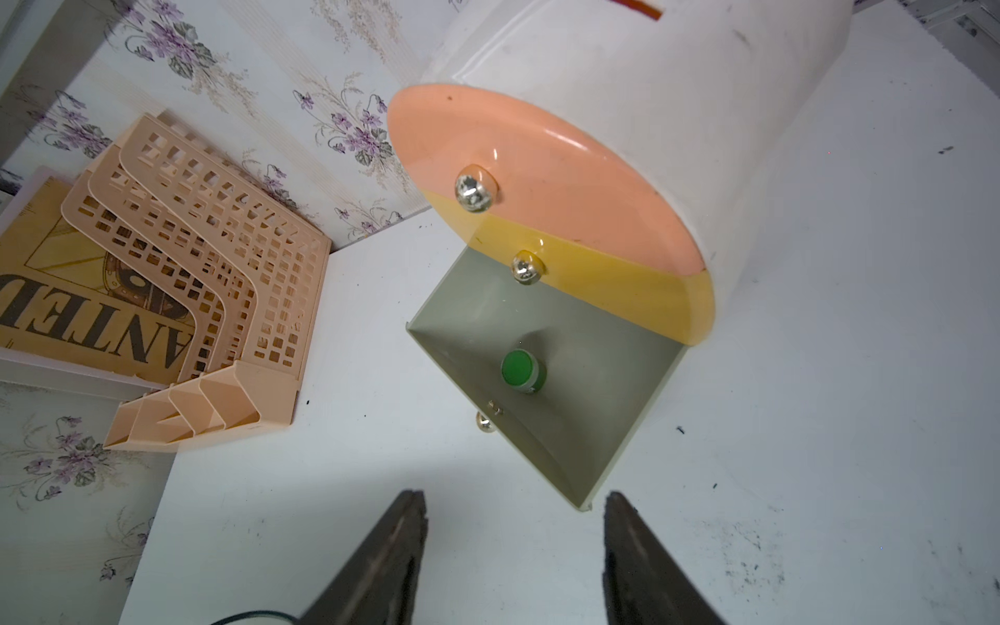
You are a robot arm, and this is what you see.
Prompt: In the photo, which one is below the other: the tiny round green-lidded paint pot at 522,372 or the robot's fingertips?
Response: the robot's fingertips

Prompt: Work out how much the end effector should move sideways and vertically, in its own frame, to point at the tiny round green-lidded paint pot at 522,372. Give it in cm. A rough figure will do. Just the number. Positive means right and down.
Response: 1, 10

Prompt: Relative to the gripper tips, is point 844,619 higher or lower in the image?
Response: lower

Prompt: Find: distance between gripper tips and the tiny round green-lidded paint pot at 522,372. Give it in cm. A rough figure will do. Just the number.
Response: 22

